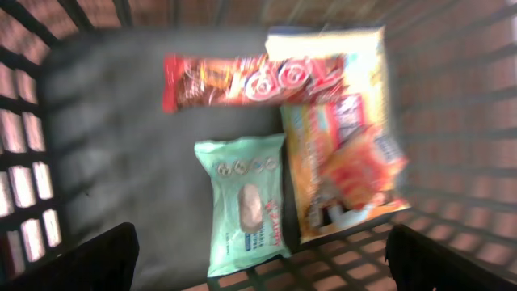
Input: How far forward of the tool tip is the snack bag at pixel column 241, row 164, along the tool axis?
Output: Still 5.3 in.
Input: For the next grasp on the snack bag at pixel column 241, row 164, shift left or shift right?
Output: Pretty sure it's left.
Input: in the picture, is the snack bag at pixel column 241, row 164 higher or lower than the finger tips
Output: The snack bag at pixel column 241, row 164 is higher in the picture.
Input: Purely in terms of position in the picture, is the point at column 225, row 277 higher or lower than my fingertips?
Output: The point at column 225, row 277 is lower in the picture.
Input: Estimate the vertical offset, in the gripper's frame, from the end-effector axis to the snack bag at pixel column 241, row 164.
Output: Move the gripper 1.8 in down.
